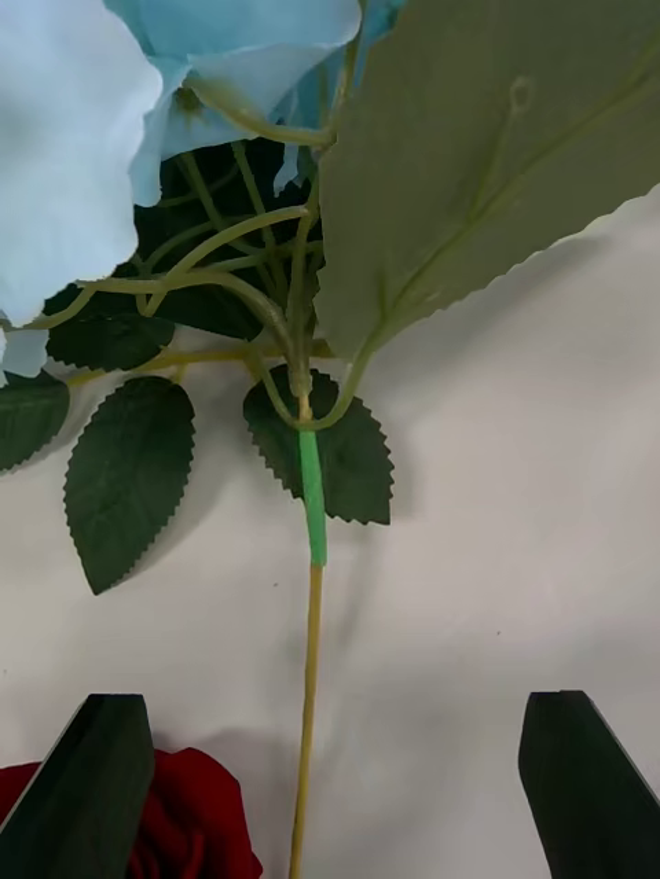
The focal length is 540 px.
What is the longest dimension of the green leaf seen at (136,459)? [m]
0.054 metres
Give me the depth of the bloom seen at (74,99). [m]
0.060 metres
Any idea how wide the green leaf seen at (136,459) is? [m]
0.031 metres
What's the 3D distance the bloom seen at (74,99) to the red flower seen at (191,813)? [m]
0.138 metres
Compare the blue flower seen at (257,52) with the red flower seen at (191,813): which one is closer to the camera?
the blue flower
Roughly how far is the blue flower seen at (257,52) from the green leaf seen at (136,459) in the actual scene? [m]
0.095 metres
